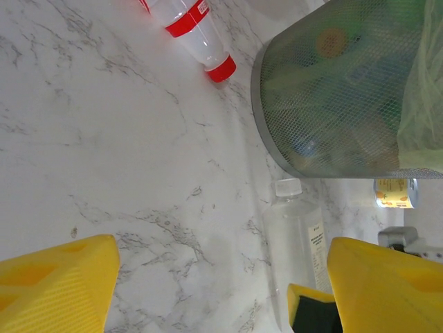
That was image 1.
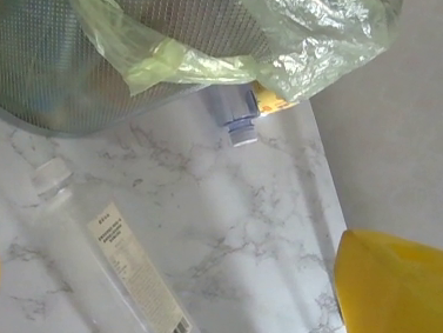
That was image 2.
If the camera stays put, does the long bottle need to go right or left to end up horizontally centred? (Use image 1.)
left
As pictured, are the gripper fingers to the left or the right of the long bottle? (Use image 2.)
right
